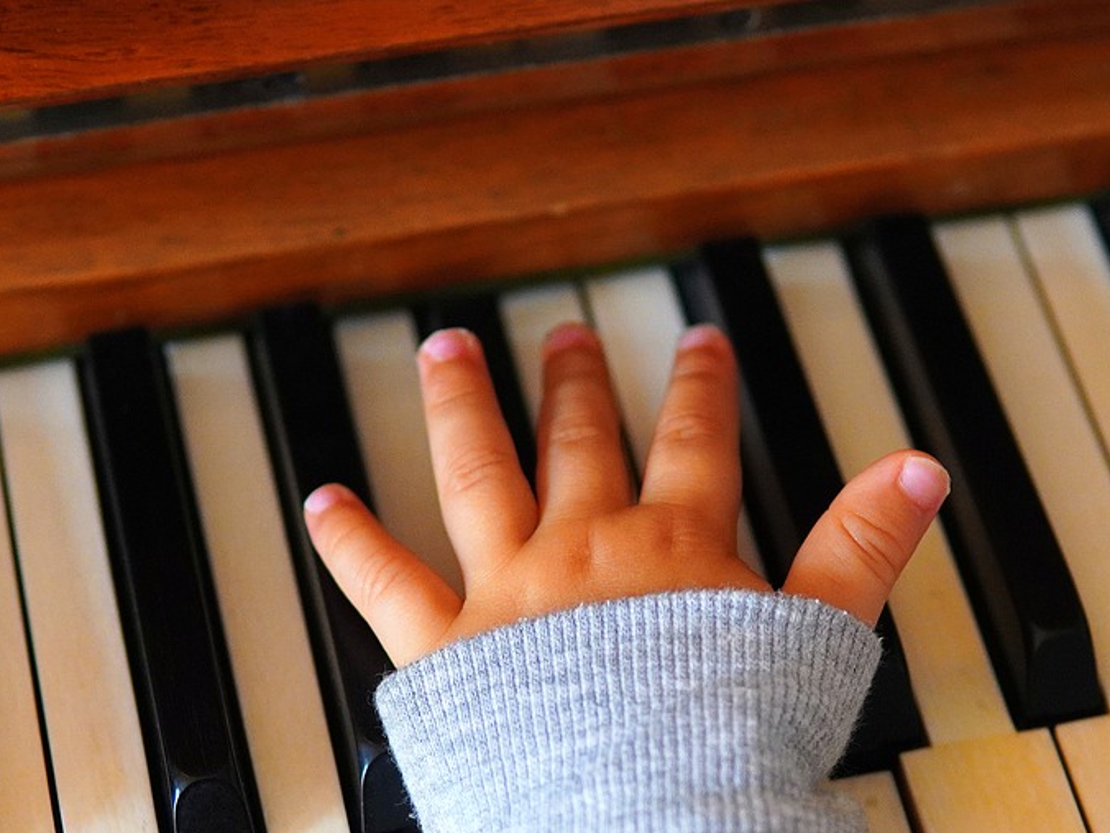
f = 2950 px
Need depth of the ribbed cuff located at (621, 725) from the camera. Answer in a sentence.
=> From where the picture was taken, the ribbed cuff located at (621, 725) is about 41.9 centimetres away.
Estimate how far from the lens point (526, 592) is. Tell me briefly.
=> The picture puts point (526, 592) at a depth of 44.2 centimetres.
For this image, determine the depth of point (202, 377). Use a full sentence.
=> The distance from the camera to point (202, 377) comes out to 47.4 centimetres.
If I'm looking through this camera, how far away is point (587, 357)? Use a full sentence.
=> The distance from the camera to point (587, 357) comes out to 46.7 centimetres.
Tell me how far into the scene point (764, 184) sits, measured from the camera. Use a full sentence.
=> The distance from the camera to point (764, 184) comes out to 47.2 centimetres.
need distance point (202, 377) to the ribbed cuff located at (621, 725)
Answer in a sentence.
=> Point (202, 377) and the ribbed cuff located at (621, 725) are 10.2 centimetres apart.
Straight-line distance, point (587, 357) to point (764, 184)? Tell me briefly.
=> As the crow flies, point (587, 357) to point (764, 184) is 4.0 centimetres.
